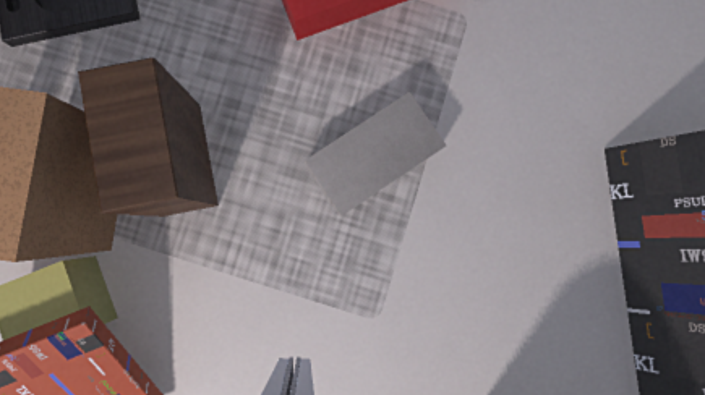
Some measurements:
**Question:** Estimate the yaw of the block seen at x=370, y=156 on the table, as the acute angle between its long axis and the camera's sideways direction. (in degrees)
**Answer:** ~34 deg

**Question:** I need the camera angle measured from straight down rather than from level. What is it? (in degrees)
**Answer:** ~6 deg

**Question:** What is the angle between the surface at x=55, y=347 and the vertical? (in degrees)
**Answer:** ~55 deg

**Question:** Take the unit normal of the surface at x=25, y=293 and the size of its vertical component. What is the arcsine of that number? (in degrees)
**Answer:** ~90 deg

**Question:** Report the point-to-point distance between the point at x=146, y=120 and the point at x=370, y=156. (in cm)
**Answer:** ~13.1 cm

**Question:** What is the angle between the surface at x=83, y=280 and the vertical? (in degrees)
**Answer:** ~0 deg

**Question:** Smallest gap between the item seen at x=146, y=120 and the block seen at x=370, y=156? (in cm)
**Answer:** ~6.0 cm

